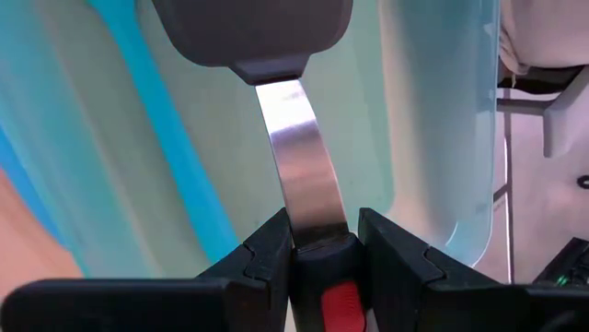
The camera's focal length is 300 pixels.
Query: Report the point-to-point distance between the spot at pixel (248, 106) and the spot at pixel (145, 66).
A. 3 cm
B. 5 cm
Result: B
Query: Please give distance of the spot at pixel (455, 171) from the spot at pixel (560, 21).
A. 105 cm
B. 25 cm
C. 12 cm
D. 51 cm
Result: D
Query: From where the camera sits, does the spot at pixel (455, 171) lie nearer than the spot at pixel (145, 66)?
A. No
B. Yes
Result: A
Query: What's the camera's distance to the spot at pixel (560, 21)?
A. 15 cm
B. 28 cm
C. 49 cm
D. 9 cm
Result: C
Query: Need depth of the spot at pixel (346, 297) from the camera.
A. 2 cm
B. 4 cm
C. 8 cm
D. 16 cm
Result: C
